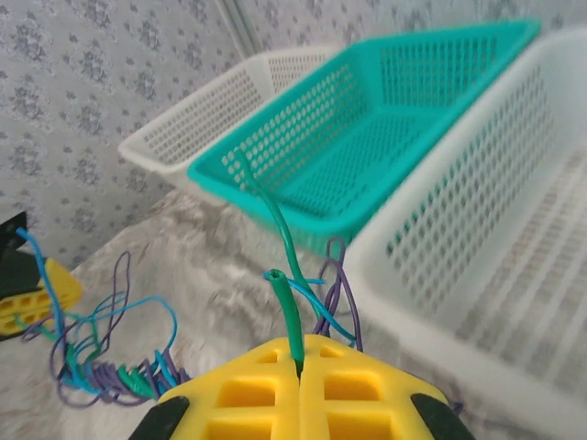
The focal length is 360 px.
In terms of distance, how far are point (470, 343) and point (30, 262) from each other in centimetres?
35.4

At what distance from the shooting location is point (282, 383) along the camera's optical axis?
0.223 ft

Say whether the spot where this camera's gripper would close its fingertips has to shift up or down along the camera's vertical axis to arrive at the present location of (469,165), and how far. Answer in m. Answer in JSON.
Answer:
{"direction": "up", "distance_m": 0.078}

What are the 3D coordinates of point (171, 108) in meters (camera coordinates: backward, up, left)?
(-0.656, 0.206, 0.226)

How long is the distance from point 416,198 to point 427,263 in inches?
1.93

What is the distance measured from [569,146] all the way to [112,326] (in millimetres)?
537

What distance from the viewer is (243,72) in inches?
28.33

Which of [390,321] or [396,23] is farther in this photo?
[396,23]

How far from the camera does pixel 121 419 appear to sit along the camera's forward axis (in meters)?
0.33

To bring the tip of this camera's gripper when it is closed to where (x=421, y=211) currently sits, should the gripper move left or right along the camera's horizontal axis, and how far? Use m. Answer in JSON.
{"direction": "right", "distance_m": 0.089}

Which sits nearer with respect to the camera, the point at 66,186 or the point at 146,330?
the point at 146,330

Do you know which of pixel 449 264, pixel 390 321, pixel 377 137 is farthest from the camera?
pixel 377 137

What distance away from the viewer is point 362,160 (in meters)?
0.48

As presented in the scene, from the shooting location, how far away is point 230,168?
0.45 m

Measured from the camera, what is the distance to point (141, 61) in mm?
632

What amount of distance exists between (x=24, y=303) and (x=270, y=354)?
0.965 feet

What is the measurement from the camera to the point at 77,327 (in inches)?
17.02

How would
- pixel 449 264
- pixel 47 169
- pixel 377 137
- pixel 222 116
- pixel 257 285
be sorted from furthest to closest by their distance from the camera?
pixel 222 116 → pixel 47 169 → pixel 377 137 → pixel 257 285 → pixel 449 264

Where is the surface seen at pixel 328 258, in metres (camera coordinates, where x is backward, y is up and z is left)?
(-0.363, -0.039, -0.034)

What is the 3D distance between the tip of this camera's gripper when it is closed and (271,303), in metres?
0.27

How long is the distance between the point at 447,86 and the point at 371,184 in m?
0.18

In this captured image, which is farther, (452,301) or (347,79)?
(347,79)

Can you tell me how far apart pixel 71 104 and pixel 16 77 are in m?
0.07

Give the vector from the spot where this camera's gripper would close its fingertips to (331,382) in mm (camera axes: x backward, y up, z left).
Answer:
(23, 3, -6)

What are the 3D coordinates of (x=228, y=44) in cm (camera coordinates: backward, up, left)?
(-73.7, 36.5, 13.6)

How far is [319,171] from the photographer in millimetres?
506

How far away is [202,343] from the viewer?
1.173 ft
